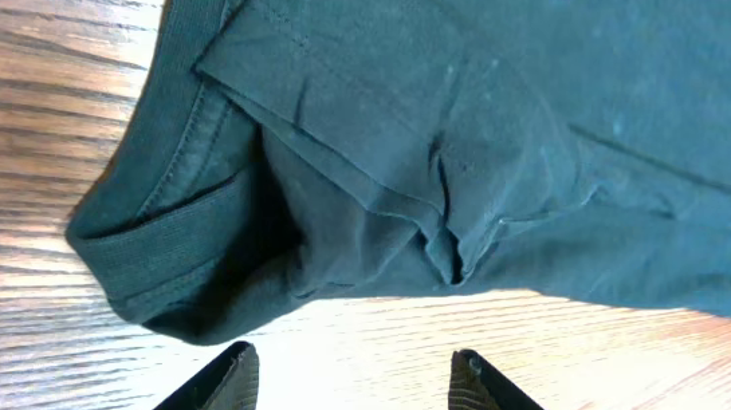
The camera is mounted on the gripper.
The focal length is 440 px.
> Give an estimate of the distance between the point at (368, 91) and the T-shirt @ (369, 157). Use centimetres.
2.3 centimetres
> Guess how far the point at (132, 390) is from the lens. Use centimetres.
13.3 centimetres
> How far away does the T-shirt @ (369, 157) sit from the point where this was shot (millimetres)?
155 millimetres
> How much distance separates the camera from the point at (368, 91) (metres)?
0.152 metres
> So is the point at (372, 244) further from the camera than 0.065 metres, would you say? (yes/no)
yes
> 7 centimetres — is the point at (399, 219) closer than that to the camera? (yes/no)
no
